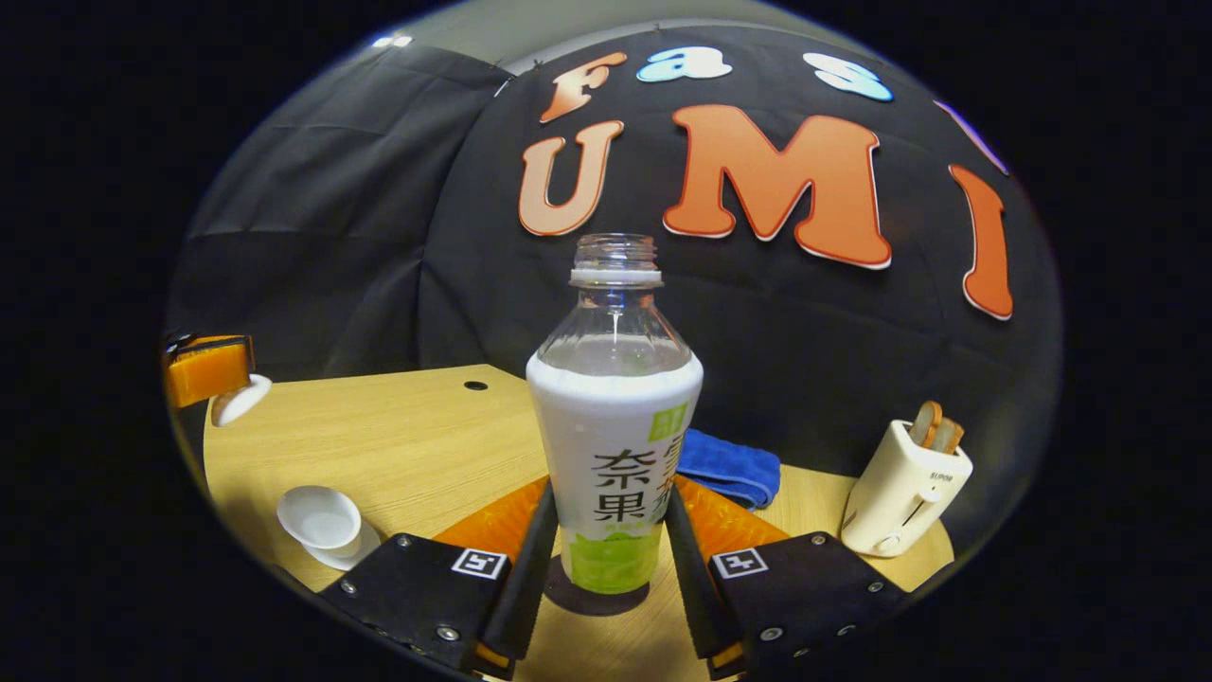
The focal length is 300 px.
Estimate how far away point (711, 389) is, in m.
0.45
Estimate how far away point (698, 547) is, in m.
0.08
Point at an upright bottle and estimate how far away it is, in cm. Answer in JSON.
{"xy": [613, 444], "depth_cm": 8.0}
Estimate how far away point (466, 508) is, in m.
0.25
